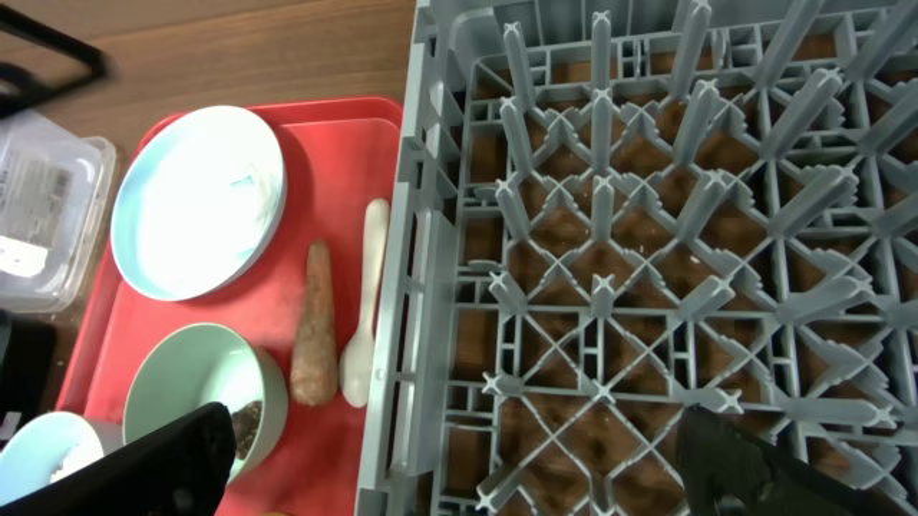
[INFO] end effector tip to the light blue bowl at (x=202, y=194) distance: 421 mm.
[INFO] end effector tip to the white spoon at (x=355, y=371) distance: 250 mm.
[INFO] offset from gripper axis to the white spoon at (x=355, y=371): Left: 72 mm, then down: 140 mm.
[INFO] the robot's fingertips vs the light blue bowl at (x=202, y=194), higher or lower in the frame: Lower.
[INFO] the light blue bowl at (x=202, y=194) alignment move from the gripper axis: Left: 237 mm, then down: 54 mm.
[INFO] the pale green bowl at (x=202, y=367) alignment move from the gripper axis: Left: 200 mm, then down: 159 mm.
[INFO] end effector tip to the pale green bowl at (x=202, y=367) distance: 339 mm.
